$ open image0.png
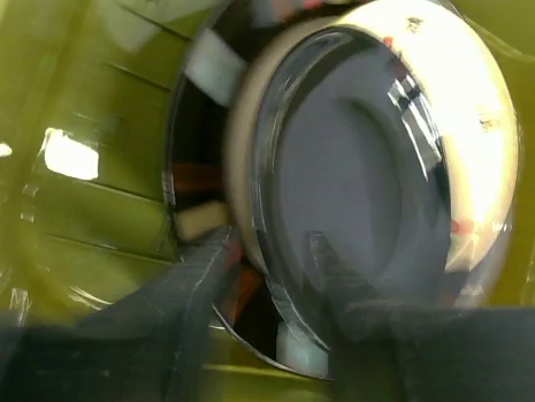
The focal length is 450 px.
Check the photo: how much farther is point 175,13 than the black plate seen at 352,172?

4.5cm

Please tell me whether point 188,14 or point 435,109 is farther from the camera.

Point 188,14

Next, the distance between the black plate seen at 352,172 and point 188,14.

13.6cm

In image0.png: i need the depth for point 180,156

20.5cm

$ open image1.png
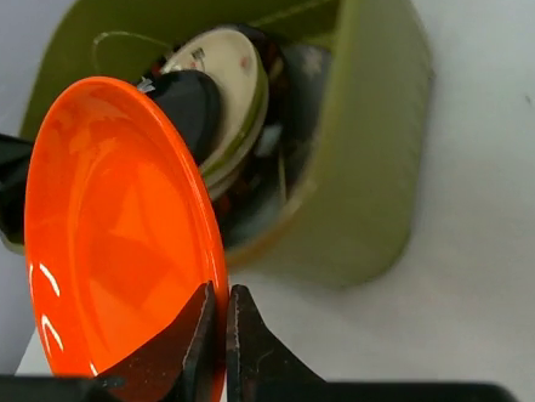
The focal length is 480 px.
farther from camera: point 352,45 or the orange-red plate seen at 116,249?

Point 352,45

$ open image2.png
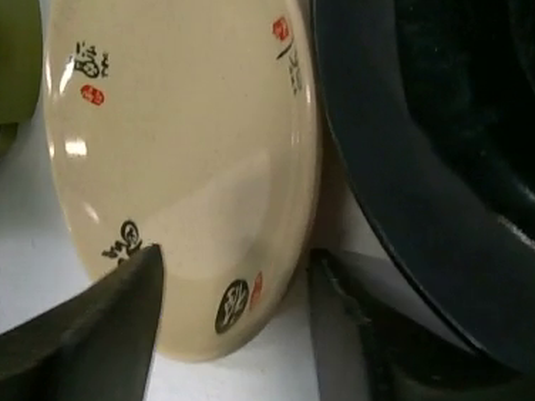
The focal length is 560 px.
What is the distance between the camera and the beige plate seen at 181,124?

18.5cm

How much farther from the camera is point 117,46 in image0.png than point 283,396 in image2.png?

7.7cm

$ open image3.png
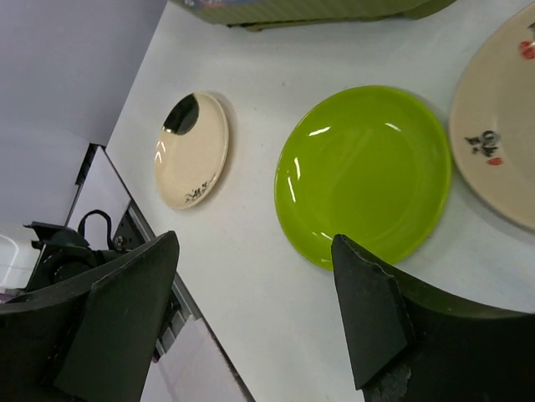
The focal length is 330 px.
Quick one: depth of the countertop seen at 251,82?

38.2cm

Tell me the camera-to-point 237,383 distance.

33.6cm

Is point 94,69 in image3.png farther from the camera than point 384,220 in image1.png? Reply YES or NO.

YES

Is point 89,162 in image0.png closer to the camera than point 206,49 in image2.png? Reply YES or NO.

NO

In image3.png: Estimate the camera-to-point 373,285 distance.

9.6cm

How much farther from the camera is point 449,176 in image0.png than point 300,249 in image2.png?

9.3cm

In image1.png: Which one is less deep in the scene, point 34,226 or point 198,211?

Point 198,211

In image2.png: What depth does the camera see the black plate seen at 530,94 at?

9.7cm

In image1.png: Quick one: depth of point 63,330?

20.6cm

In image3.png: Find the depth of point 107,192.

59.7cm

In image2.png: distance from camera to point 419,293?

10.6cm

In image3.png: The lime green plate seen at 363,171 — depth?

26.9cm

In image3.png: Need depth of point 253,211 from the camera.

35.2cm

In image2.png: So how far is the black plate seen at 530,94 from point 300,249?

6.1cm

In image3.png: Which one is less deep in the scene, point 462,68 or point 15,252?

Point 462,68

